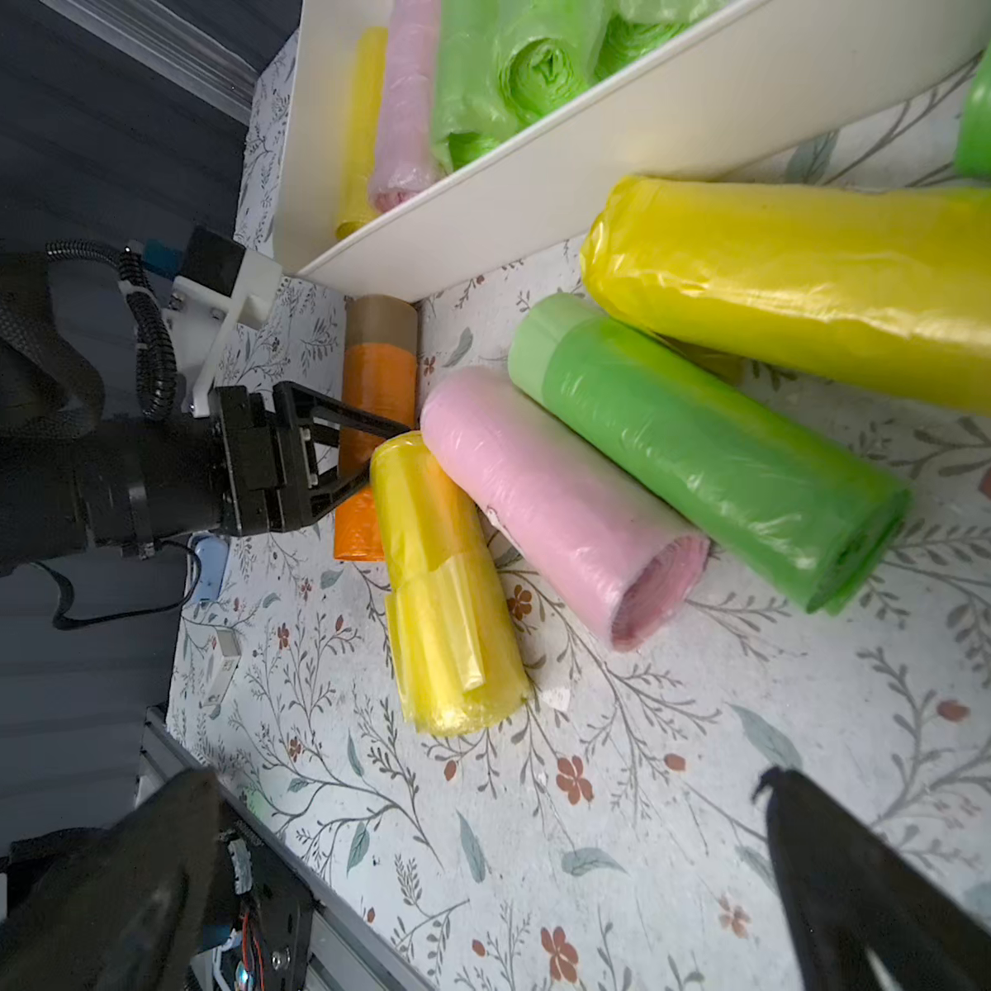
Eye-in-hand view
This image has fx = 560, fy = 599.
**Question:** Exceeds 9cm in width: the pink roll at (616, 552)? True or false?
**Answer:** False

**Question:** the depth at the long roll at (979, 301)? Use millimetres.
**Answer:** 127

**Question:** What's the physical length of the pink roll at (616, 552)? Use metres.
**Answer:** 0.135

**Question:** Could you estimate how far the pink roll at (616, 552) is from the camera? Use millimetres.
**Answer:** 181

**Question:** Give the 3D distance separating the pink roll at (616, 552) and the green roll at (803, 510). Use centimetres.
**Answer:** 5.6

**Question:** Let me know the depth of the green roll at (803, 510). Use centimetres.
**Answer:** 14.9

